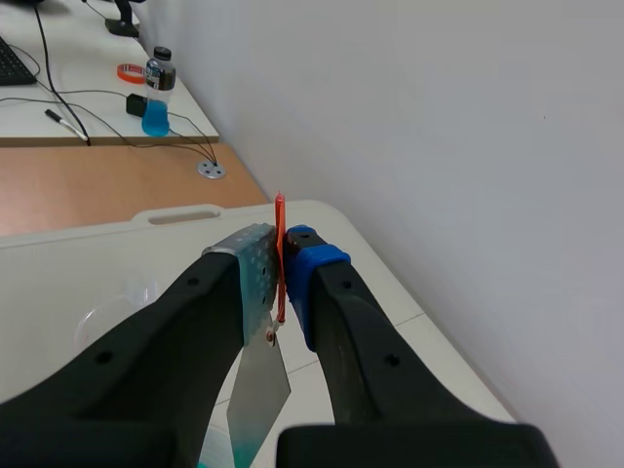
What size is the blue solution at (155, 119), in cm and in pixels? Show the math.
True span ~ 9.2 cm
Edge pixels: (154, 135), (158, 100)
Span in pixels = sqrt((158 - 154)**2 + (135 - 100)**2) = 35 px
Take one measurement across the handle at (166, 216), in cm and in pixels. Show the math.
True span ~ 13.1 cm
Edge pixels: (132, 220), (223, 210)
Span in pixels = sqrt((223 - 132)**2 + (220 - 210)**2) = 92 px
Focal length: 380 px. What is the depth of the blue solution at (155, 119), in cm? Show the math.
Depth = focal length * true span / span in pixels = 380 * 9.2 / 35 = 99.9 cm
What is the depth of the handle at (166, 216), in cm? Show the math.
Depth = focal length * true span / span in pixels = 380 * 13.1 / 92 = 54.1 cm
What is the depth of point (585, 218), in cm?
47.5
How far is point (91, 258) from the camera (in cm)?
45.8
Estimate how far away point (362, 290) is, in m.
0.089
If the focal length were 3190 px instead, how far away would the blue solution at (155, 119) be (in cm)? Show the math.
Depth = focal length * true span / span in pixels = 3190 * 9.2 / 35 = 838.5 cm
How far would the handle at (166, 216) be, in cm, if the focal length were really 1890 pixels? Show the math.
Depth = focal length * true span / span in pixels = 1890 * 13.1 / 92 = 269.1 cm
